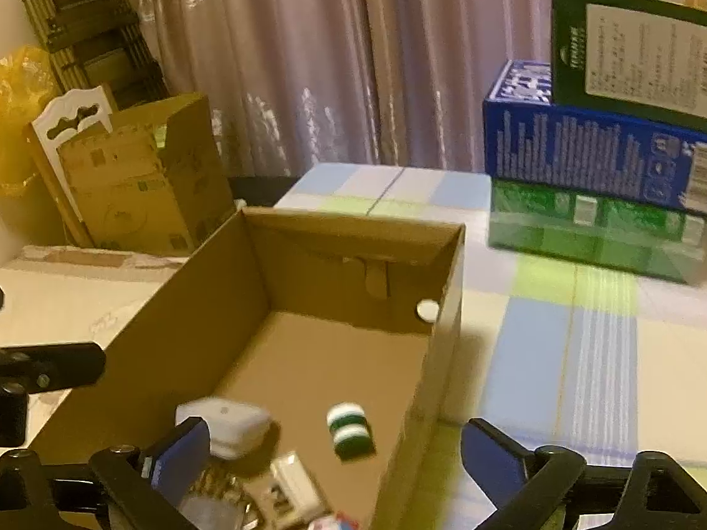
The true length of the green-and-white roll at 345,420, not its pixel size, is 47 mm.
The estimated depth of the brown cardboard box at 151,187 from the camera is 1107 mm.
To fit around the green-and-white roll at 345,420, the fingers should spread 31 mm.
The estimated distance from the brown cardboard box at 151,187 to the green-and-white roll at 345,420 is 965 mm.
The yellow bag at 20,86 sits 1068 mm from the camera.
